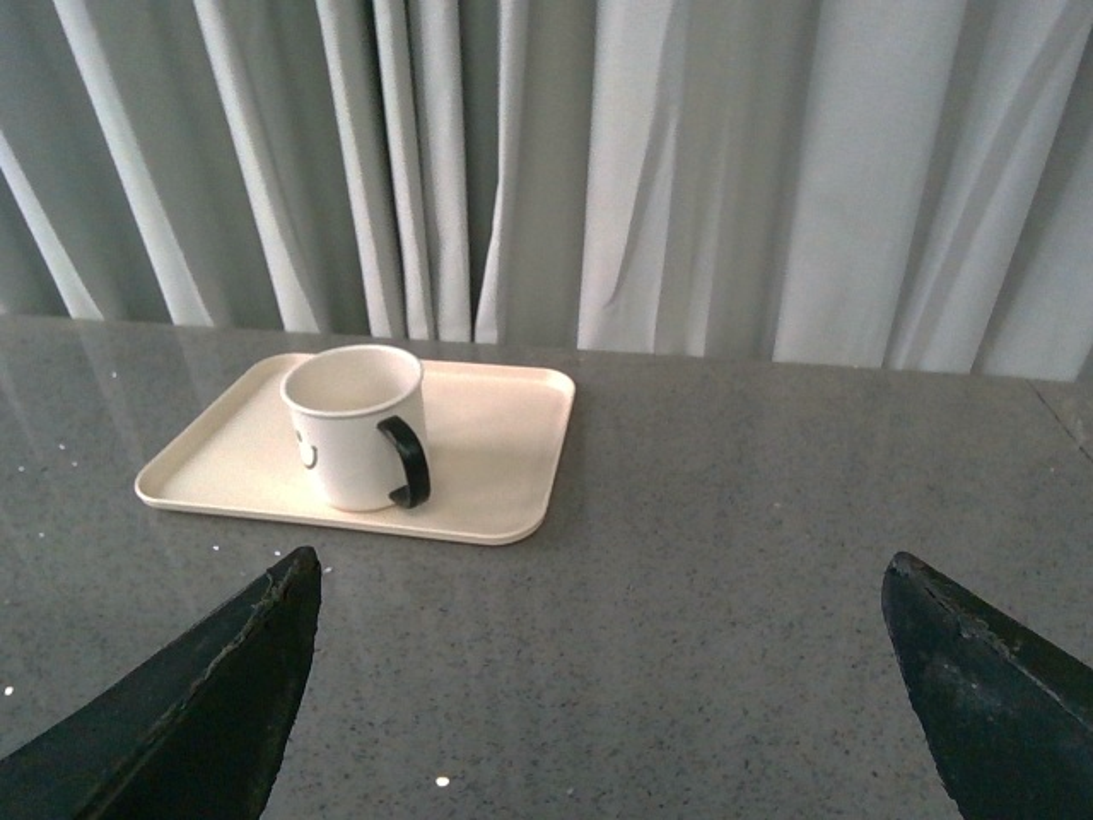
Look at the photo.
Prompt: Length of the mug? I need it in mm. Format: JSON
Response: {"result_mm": 122}

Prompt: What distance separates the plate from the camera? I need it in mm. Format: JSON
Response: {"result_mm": 538}

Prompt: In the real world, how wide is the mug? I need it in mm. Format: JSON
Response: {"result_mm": 82}

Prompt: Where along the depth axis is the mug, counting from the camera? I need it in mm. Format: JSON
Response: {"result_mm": 423}

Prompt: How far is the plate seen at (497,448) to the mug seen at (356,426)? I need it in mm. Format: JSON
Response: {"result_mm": 141}

